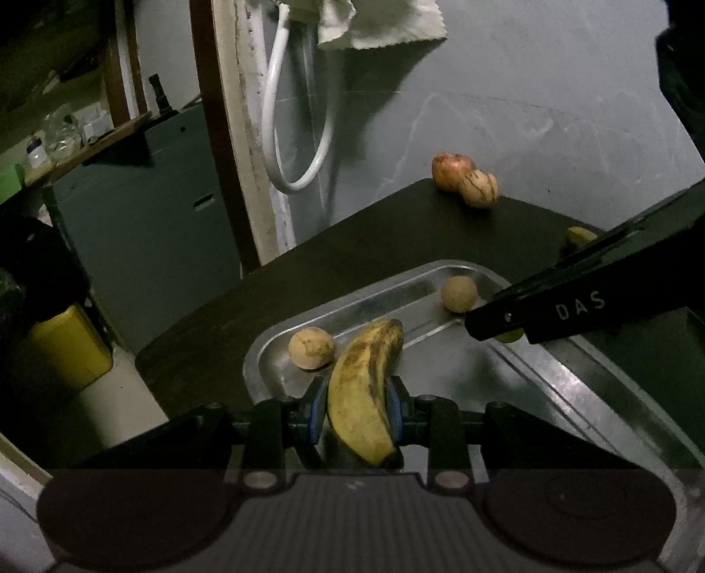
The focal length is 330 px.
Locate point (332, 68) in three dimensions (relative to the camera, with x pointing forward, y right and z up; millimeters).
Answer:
(480, -44, 429)

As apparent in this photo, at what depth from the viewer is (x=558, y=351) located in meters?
0.200

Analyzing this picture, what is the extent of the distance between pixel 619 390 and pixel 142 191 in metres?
0.991

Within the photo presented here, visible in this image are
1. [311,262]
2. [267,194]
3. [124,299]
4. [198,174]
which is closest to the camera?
[311,262]

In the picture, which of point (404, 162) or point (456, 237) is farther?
point (404, 162)

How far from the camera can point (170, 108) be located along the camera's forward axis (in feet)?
2.501

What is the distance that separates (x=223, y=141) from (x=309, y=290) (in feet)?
1.550

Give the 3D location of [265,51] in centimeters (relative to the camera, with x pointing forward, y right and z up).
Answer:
(43.2, -16.0, 44.6)

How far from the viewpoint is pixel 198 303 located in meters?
0.988

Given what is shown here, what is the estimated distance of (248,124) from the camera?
1.657 feet

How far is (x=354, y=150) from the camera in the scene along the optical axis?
57.0 centimetres

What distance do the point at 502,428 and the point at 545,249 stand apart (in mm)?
309

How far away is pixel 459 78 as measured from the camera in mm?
372

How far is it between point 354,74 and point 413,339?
19.26 inches

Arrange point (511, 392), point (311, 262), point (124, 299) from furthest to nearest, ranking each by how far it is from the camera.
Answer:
point (124, 299) → point (311, 262) → point (511, 392)

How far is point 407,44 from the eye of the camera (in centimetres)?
38.0

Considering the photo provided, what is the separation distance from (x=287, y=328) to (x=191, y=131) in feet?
2.831

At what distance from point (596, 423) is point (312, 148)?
650 millimetres

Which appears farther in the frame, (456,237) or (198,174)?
(198,174)

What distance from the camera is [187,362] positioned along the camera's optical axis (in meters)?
0.222

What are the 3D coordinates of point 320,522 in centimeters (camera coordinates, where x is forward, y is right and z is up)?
(4.7, -0.6, -3.7)

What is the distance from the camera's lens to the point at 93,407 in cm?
102.1

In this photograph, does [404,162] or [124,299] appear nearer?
[404,162]
